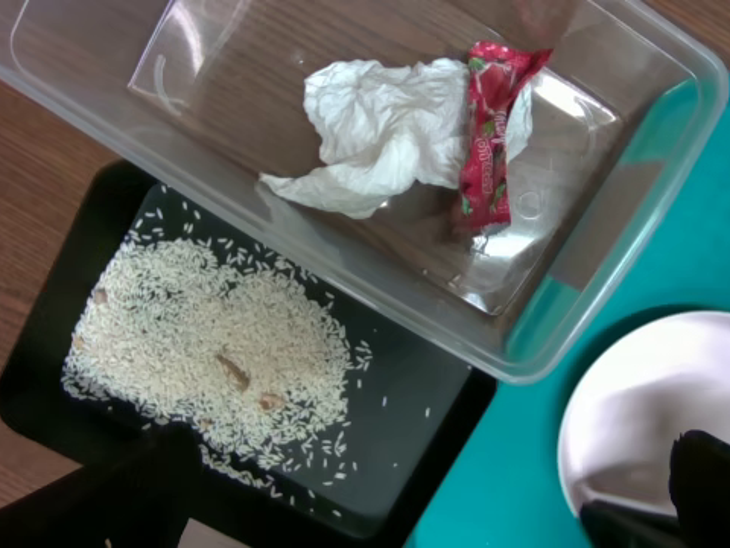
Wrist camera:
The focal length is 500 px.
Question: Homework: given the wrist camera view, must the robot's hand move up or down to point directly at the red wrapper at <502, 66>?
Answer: up

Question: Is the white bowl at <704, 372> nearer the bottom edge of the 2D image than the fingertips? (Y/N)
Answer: N

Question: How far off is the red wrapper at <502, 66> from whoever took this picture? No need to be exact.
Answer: around 299 millimeters

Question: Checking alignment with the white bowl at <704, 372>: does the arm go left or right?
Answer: right

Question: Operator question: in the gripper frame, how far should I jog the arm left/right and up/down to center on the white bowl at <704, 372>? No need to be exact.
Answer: 185 millimeters to the right, 138 millimeters down

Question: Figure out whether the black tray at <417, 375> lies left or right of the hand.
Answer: left

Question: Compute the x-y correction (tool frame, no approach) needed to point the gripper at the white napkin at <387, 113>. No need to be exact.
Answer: 29 millimeters to the left, 32 millimeters up

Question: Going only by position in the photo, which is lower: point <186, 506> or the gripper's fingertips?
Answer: point <186, 506>

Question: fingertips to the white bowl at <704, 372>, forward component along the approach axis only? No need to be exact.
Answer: around 206 millimeters

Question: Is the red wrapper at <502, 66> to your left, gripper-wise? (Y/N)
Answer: N

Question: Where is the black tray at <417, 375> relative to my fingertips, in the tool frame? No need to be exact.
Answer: 15 millimeters to the left, 140 millimeters down, 206 millimeters forward

